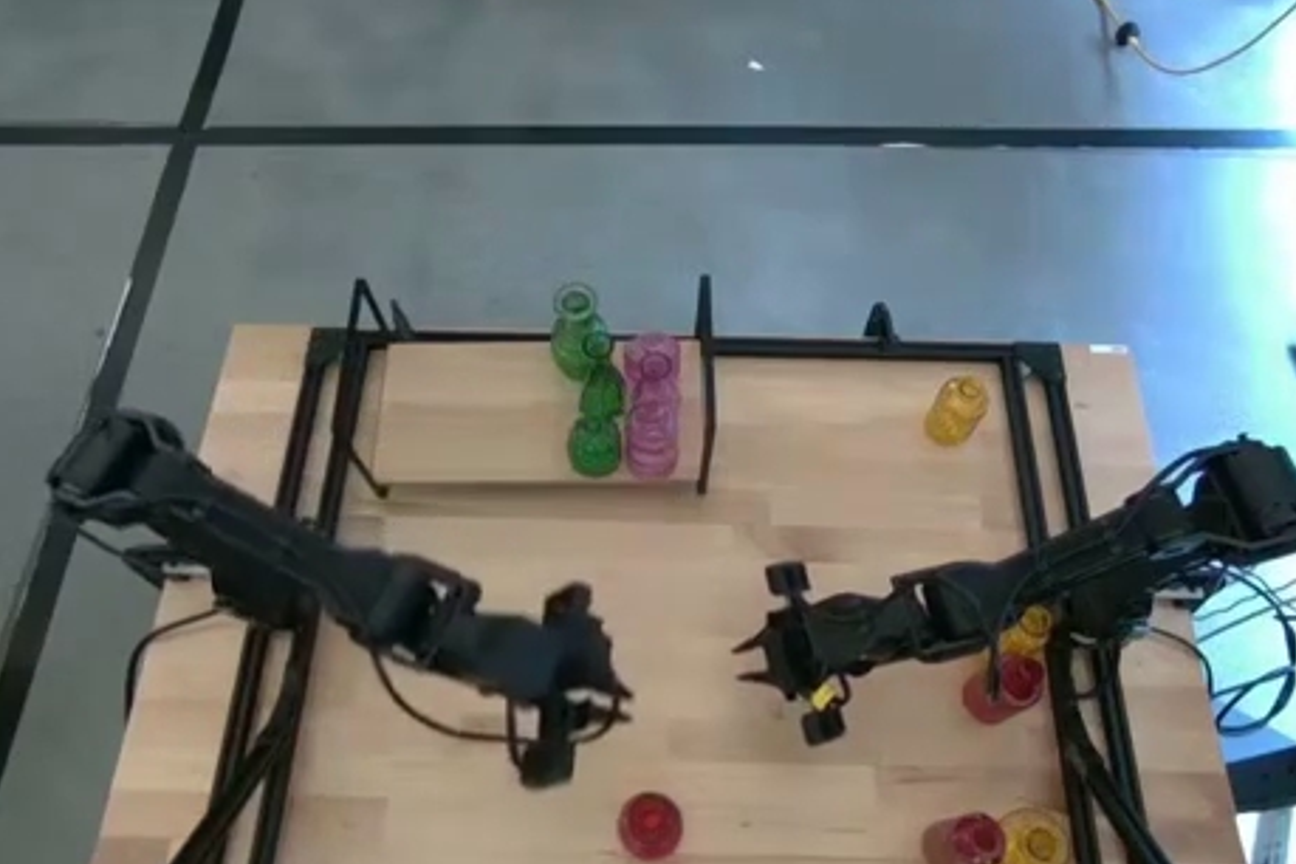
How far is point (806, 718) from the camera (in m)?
0.877
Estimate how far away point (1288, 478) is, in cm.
67.5
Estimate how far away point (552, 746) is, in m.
0.740
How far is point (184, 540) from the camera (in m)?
0.796
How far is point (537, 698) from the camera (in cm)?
76.7
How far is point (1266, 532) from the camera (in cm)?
67.1
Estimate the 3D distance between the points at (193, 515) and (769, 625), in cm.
52.8
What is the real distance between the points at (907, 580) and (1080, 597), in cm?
23.5
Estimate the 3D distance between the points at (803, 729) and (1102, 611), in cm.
31.9
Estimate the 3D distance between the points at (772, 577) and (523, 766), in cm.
30.8
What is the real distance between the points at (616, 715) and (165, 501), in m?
0.411
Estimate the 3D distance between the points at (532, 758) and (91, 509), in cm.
38.7
